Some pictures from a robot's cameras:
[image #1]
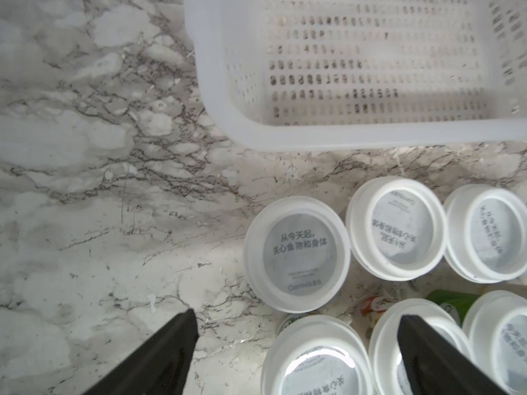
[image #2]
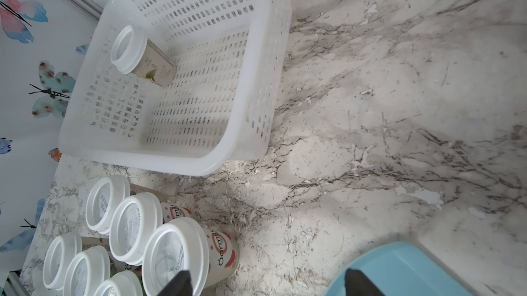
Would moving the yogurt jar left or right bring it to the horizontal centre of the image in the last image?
right
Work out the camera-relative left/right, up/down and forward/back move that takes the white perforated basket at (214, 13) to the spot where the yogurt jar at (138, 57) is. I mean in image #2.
0.113 m left, 0.065 m down and 0.006 m back
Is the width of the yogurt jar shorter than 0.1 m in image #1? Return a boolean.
true
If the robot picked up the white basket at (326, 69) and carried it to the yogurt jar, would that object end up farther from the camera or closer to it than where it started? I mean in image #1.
closer
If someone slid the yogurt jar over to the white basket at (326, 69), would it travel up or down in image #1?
up
